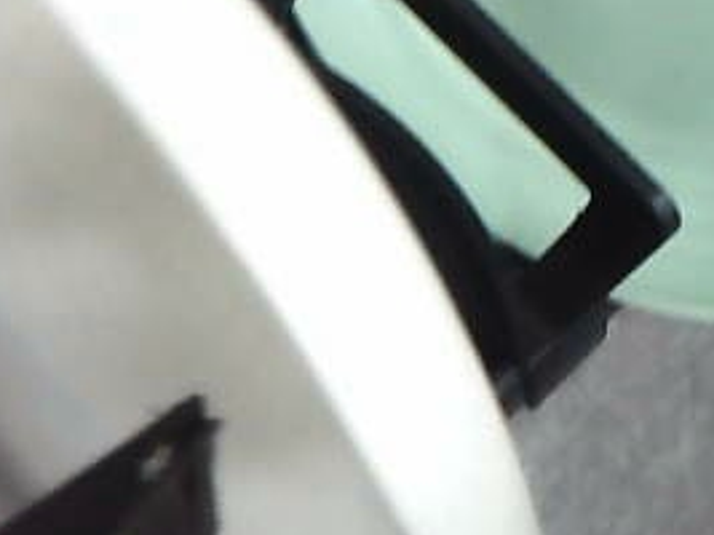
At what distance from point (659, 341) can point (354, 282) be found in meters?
0.209

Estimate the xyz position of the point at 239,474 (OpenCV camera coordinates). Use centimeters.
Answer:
(-1.6, 2.8, 17.3)

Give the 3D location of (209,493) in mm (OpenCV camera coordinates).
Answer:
(-14, 22, 126)

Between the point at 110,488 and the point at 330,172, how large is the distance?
0.115 feet

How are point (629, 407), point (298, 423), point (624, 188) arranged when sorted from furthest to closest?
point (629, 407) → point (624, 188) → point (298, 423)

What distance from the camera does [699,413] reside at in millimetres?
285

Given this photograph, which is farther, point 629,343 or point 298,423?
point 629,343

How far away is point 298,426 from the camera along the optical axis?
157mm

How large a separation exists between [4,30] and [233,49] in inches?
2.96

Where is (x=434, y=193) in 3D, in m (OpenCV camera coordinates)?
(0.017, -0.016, 0.269)

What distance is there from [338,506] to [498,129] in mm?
130

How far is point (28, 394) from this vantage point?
213mm

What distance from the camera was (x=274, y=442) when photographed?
0.163m

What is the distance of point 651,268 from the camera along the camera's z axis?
10.07 inches

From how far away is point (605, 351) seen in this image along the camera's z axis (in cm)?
28.8

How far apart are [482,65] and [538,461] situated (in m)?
0.101

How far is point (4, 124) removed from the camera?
0.173 m

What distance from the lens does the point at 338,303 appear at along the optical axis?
0.093 meters

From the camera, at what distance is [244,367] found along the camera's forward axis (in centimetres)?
16.0

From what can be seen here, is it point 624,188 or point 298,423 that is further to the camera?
point 624,188

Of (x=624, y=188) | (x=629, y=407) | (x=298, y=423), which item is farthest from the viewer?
(x=629, y=407)

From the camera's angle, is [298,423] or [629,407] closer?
[298,423]

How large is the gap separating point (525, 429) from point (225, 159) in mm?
205
